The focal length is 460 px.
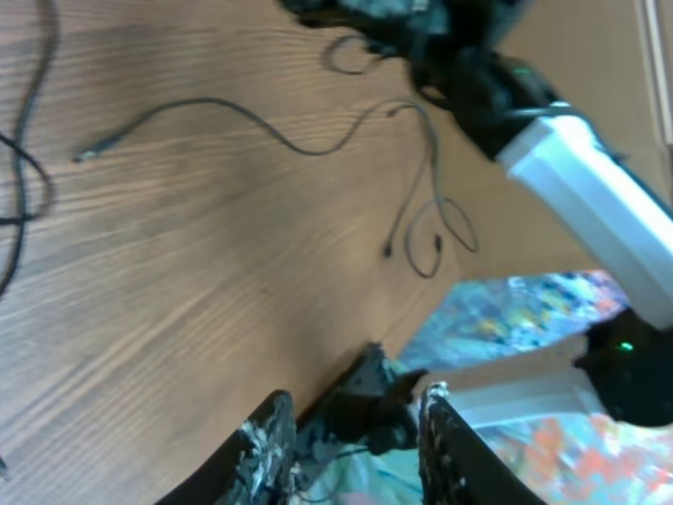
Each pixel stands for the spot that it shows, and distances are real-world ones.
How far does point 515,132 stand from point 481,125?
0.025m

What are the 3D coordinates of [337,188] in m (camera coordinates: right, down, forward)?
(0.002, -0.100, 0.715)

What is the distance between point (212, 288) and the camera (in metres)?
0.513

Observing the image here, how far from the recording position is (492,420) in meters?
0.436

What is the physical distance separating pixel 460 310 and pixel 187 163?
31.18 inches

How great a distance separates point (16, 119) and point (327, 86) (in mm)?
449

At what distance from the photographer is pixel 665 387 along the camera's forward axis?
0.328 metres

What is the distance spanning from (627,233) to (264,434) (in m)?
0.339

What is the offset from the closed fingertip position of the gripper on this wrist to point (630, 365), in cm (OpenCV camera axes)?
(22.1, 5.3, 24.0)

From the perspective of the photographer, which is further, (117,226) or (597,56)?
(597,56)

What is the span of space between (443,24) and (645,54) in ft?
1.958

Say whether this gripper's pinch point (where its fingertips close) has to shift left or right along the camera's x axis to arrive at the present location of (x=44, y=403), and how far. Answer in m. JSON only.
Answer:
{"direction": "left", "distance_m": 0.237}

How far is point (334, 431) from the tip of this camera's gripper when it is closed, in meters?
0.503

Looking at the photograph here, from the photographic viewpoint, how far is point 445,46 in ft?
1.105

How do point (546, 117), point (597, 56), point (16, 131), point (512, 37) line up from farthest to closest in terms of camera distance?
point (512, 37), point (597, 56), point (16, 131), point (546, 117)

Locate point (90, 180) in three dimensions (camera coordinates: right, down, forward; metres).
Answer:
(-0.223, -0.066, 0.426)

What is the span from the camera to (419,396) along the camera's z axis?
1.584 feet

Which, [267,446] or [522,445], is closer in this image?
[267,446]

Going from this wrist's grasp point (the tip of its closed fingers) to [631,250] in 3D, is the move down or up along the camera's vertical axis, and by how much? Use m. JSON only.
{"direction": "up", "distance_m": 0.035}

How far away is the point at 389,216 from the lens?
82.3 centimetres

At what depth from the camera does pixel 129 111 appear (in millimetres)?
463

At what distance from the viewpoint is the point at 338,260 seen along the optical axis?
2.270 feet

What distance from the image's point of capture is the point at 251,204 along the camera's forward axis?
0.573 m

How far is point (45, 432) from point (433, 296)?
0.701 metres

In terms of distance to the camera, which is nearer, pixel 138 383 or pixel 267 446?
pixel 267 446

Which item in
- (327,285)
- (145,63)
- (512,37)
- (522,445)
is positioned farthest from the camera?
(522,445)

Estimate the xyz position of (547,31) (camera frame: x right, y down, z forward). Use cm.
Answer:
(37.3, -39.1, 78.0)
